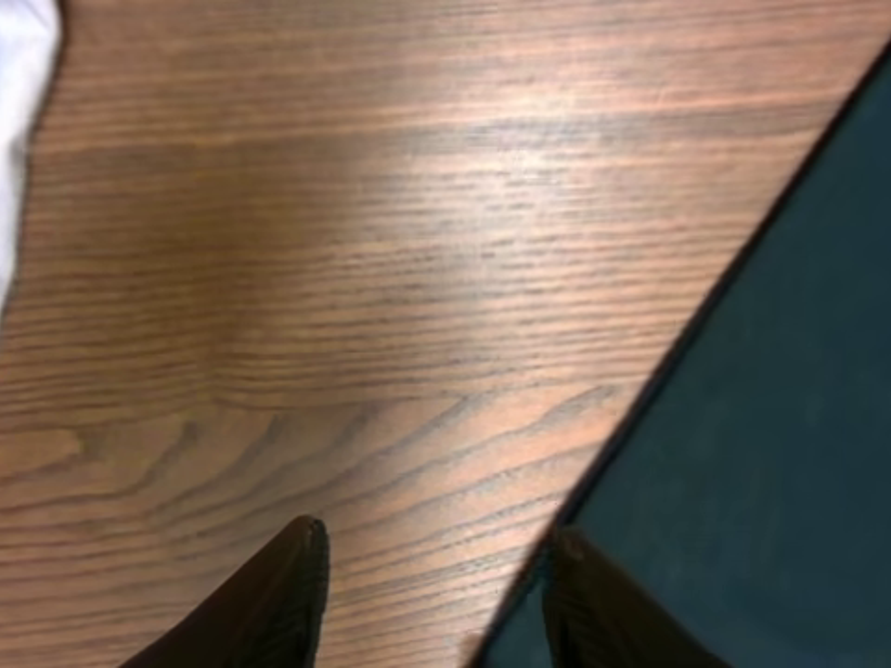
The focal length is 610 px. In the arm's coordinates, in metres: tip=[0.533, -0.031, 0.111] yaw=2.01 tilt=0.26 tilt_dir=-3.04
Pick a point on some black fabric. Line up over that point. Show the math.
Black fabric: pixel (802, 498)
Spot straight below the gripper: (408, 365)
Offset right in the image ≈ 0.153 m
Offset up in the image ≈ -0.055 m
Image right, in the arm's axes = (cos(yaw), sin(yaw)) = (cos(2.01), sin(2.01)) = (-0.425, 0.905)
Image up, in the arm's axes = (-sin(yaw), cos(yaw)) = (-0.905, -0.425)
Move = offset right * image right + offset up * image up = 0.153 * (-0.425, 0.905) + (-0.055) * (-0.905, -0.425) = (-0.015, 0.162) m
New position = tip + move = (0.533, -0.031) + (-0.015, 0.162) = (0.518, 0.131) m
Length of the move = sqrt((-0.015)^2 + 0.162^2) = 0.163 m
Lined up before moving (within 0.02 m)? 0.163 >= 0.02, so no
